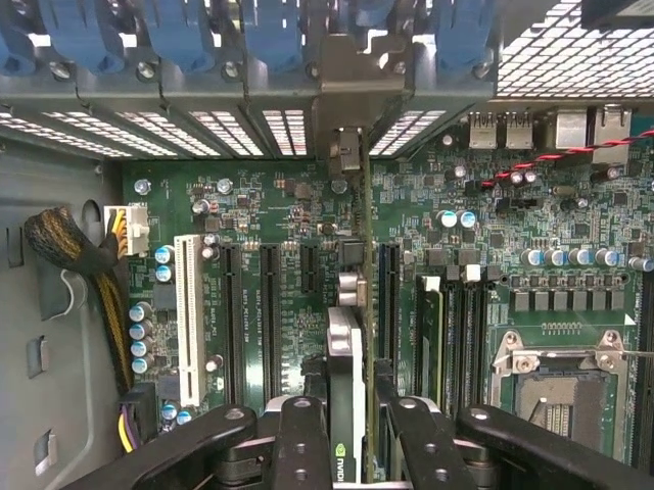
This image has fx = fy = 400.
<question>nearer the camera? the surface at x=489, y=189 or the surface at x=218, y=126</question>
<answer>the surface at x=218, y=126</answer>
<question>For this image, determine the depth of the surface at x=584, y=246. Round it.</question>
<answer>approx. 21 cm</answer>
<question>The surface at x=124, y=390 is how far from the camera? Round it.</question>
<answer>approx. 21 cm</answer>
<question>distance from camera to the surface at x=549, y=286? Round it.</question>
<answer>approx. 21 cm</answer>
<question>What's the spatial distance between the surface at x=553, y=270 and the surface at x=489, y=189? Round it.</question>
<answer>approx. 6 cm</answer>
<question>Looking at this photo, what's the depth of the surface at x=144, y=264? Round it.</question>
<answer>approx. 21 cm</answer>
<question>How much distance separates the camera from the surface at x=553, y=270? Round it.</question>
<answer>approx. 21 cm</answer>
